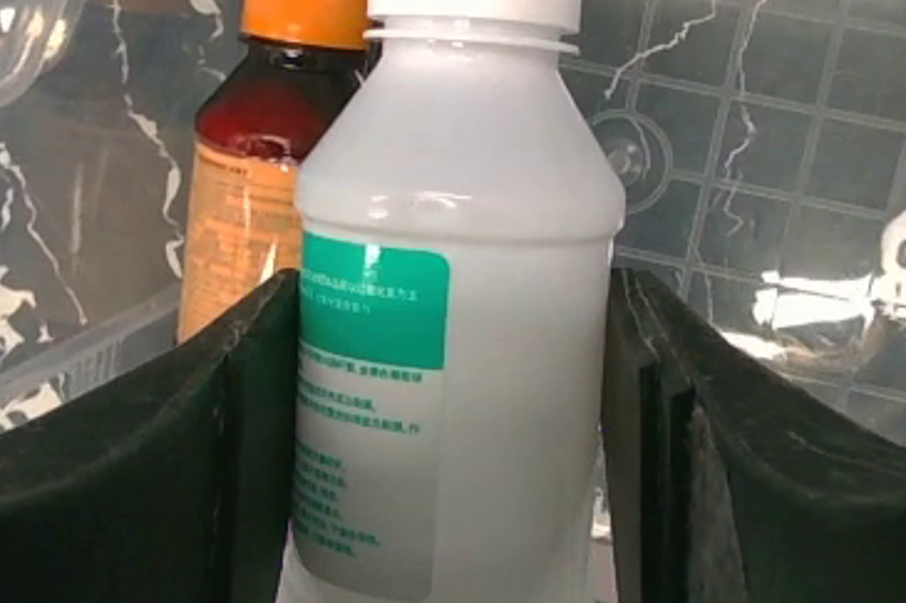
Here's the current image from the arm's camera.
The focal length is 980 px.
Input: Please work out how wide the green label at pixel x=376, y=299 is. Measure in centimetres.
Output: It measures about 1.4 cm.
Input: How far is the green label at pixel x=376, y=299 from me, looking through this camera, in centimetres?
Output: Maybe 11.9 cm.
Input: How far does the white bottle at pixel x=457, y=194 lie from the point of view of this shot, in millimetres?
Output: That's 117 mm.
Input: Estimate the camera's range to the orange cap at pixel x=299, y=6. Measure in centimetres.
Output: Around 20.8 cm.
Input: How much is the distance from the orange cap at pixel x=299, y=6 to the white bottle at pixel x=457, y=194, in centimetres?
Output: Around 10.6 cm.
